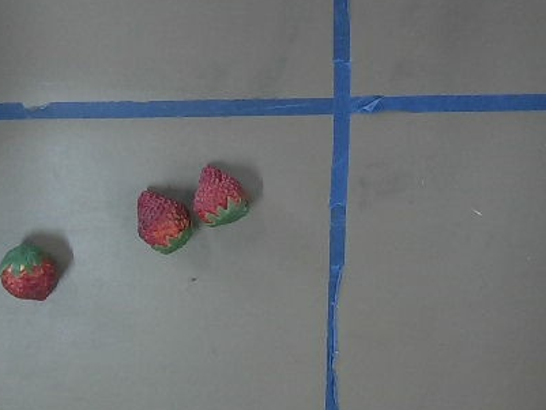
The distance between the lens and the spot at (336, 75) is 37.6 cm.
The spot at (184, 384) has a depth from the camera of 41.9 cm.
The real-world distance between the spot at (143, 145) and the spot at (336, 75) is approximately 12.3 cm.
